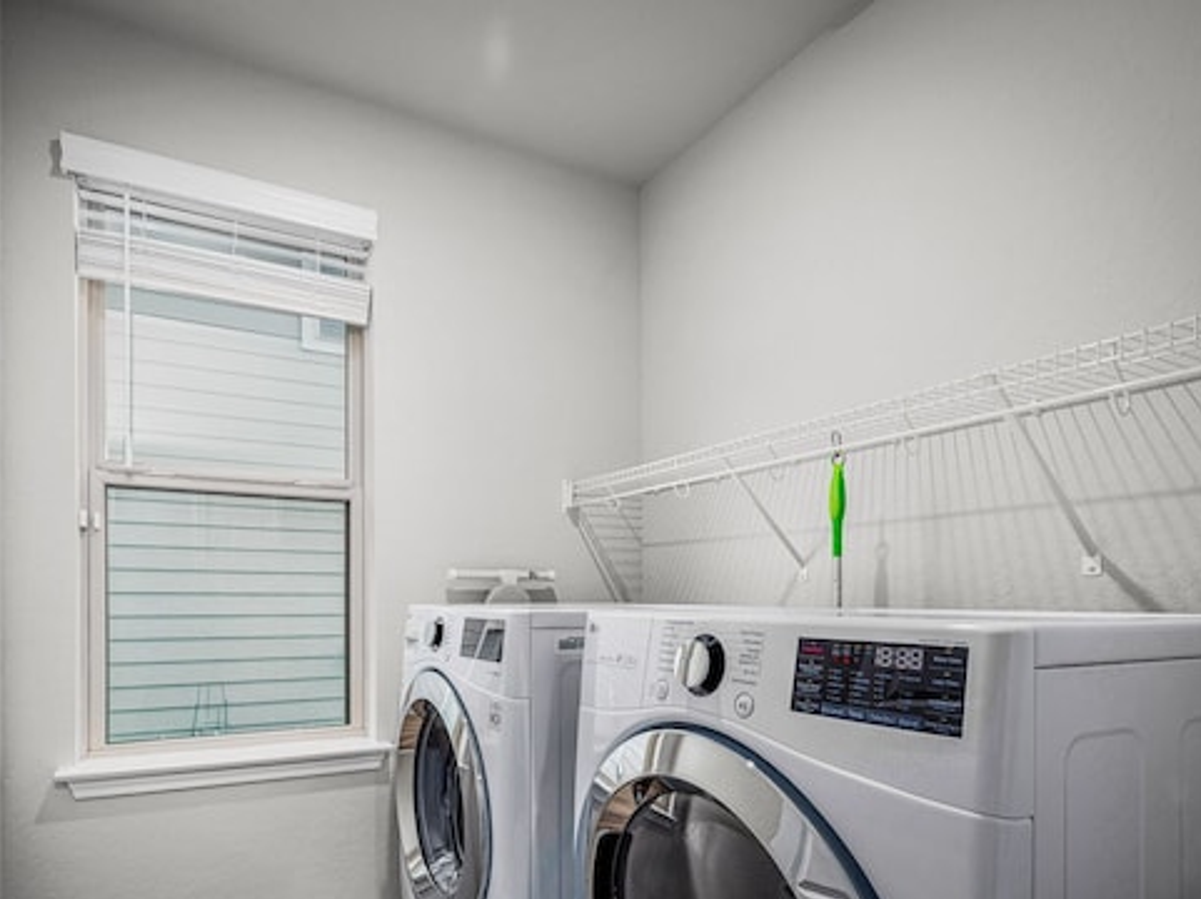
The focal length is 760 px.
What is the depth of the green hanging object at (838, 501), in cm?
160.1
